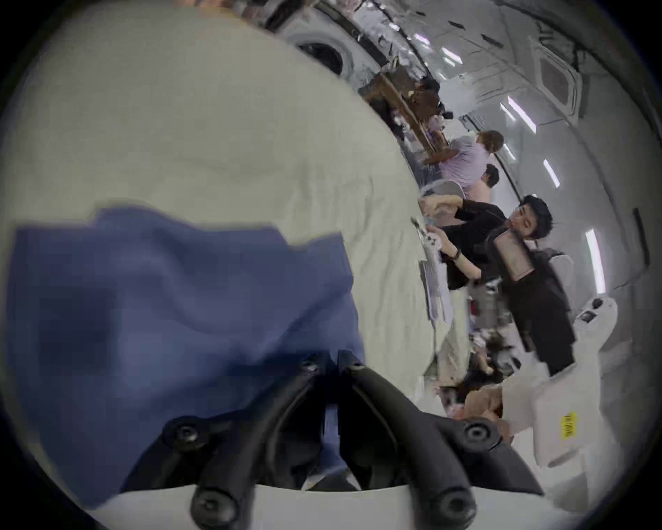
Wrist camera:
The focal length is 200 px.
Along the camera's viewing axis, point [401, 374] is 0.29 meters out.
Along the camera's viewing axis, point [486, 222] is 0.86 meters out.
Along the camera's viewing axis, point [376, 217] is 0.34 meters out.
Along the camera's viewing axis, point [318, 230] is 0.21 meters out.
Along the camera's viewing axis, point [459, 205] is 0.90 meters out.
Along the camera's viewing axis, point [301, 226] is 0.19 meters out.
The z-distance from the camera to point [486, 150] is 0.97 meters.
